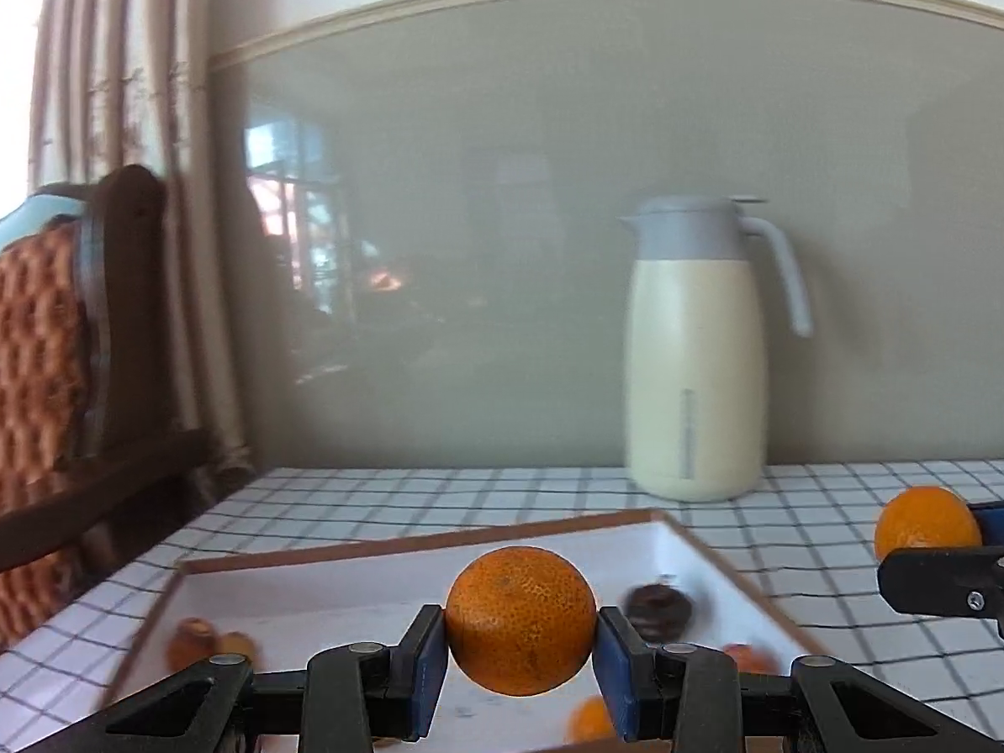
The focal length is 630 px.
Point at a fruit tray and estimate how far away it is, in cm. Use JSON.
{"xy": [372, 554], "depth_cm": 39.9}
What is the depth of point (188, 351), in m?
0.697
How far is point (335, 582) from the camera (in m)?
0.397
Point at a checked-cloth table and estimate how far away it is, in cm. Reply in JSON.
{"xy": [839, 590], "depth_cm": 38.8}
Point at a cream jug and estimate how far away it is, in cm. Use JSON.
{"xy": [695, 360], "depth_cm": 52.0}
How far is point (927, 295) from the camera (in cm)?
58.7
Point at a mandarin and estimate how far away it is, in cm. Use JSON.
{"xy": [520, 618], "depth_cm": 13.6}
